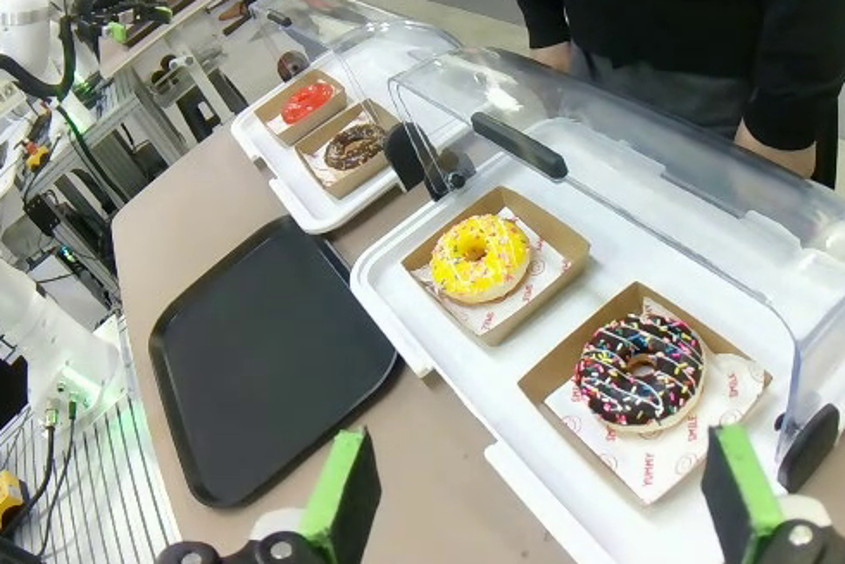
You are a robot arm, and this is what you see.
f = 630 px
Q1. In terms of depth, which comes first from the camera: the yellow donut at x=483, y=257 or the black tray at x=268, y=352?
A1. Should be the yellow donut.

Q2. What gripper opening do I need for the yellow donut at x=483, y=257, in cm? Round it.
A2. That'd be about 9 centimeters.

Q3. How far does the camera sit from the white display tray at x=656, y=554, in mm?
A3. About 366 millimeters from the camera.

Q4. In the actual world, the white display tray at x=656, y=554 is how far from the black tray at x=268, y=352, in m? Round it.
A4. Best guess: 0.48 meters.

